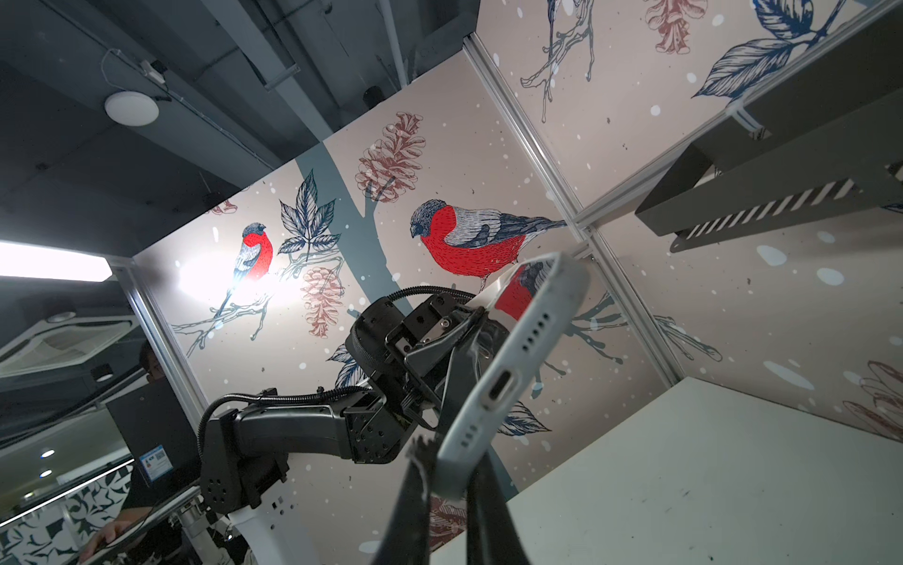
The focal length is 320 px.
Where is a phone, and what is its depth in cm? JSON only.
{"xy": [537, 301], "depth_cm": 8.2}
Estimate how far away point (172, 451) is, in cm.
83.2
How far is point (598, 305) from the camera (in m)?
0.799
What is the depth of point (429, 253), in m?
0.815
